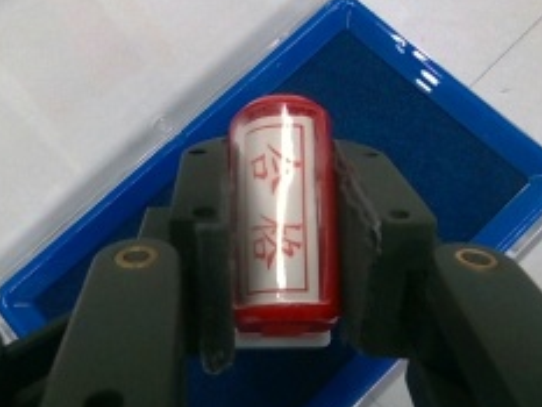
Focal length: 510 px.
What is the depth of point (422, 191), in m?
0.132
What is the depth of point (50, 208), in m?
0.155
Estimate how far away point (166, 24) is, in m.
0.170
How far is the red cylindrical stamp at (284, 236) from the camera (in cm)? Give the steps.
Real size ≈ 4.9 cm
Endpoints: (280, 96), (287, 335)
Apparent size = √((287 − 280)² + (335 − 96)²) = 239 px
Distance from the camera = focal length × real size / apparent size = 510 × 4.9 / 239 = 10.5 cm
